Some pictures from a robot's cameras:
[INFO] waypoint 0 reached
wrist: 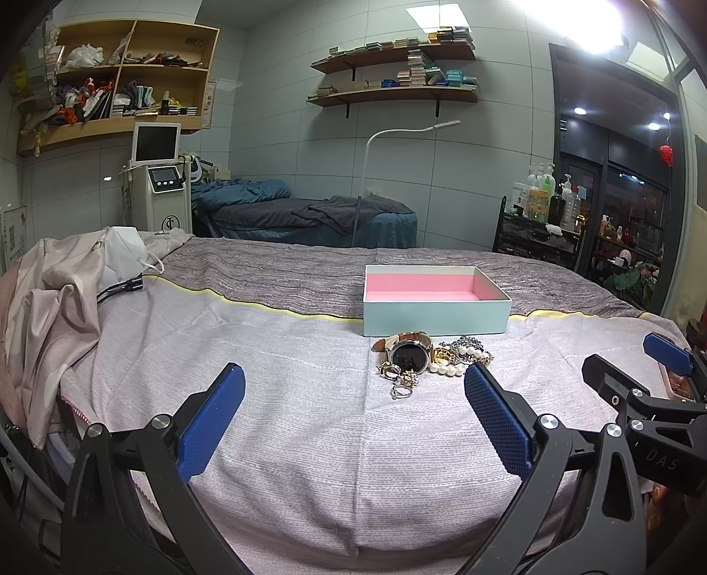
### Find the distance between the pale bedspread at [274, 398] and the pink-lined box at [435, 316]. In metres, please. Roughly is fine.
0.21

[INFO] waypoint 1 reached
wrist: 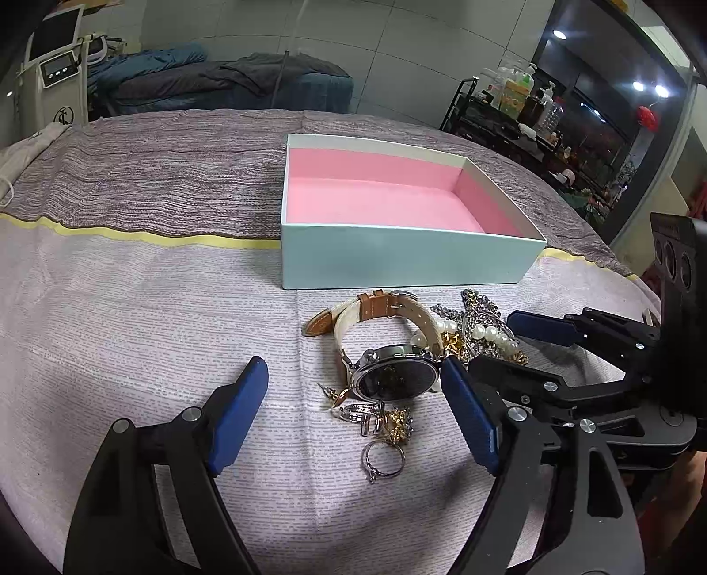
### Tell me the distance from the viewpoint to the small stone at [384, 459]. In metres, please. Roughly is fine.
0.11

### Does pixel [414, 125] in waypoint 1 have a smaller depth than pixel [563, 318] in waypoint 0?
Nope.

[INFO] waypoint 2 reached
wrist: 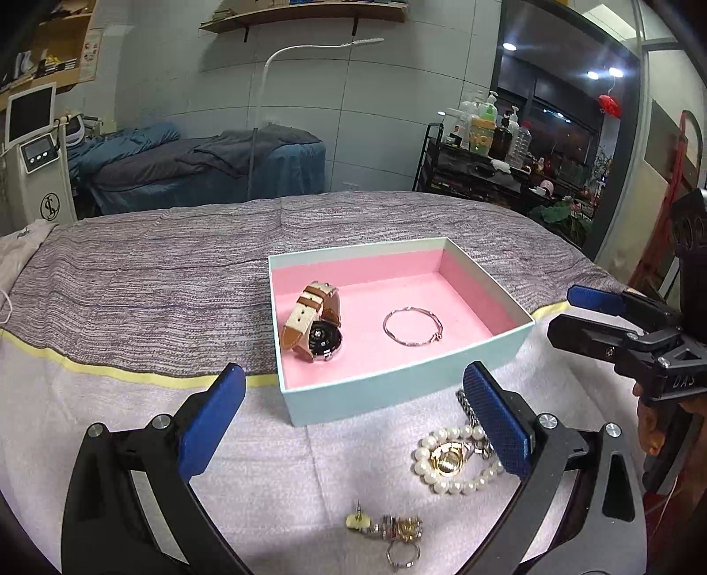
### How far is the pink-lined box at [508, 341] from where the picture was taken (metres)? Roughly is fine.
0.18

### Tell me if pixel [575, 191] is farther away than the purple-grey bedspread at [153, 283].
Yep.

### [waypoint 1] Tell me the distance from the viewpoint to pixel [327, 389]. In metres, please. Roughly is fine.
0.13

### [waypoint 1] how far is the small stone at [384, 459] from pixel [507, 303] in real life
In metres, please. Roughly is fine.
0.15

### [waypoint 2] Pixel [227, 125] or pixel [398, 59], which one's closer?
pixel [398, 59]

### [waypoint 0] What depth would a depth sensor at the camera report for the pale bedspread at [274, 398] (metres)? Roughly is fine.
0.23

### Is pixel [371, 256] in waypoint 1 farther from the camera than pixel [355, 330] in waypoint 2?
Nope.

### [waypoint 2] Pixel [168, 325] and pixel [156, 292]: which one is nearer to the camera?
pixel [168, 325]

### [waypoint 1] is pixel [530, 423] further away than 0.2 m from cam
Nope.

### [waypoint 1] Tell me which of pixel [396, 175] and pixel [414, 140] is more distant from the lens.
pixel [414, 140]

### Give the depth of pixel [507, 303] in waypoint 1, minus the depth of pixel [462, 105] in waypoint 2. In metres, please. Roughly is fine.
-0.75

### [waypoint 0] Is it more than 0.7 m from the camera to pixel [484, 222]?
Yep.

